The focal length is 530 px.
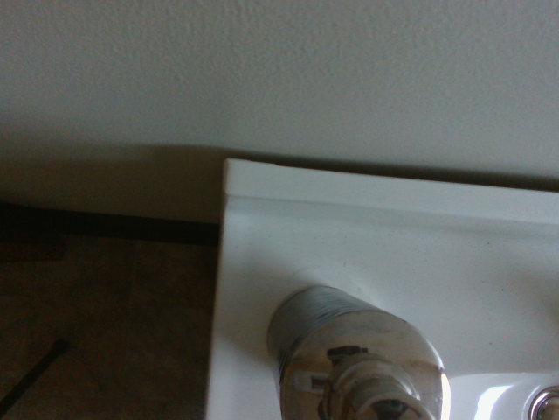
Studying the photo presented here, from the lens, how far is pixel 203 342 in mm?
1173

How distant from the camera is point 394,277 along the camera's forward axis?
1.144ft

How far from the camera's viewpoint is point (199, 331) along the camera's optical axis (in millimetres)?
1175

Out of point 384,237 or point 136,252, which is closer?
point 384,237

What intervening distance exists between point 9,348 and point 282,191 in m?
1.079

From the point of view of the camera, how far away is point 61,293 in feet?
3.812

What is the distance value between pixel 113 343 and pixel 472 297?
97.7 cm

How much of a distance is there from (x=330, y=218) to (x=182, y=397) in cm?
95.8

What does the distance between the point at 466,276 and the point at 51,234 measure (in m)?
0.999

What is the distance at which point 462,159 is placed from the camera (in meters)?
0.285

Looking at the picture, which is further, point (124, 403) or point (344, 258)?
point (124, 403)

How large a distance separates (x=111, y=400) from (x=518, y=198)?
1.078 m

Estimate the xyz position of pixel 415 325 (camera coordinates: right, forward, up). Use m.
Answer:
(0.088, 0.349, -0.079)

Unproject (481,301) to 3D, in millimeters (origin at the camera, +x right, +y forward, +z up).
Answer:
(133, 352, -64)

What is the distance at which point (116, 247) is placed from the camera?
1.180 meters

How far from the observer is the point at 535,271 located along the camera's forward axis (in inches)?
14.02

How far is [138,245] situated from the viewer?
1184mm

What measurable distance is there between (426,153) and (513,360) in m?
0.167

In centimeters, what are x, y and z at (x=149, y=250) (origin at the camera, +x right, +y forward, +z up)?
(-29.2, 118.5, -10.2)

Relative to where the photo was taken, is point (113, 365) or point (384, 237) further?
point (113, 365)

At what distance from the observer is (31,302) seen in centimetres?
115.5
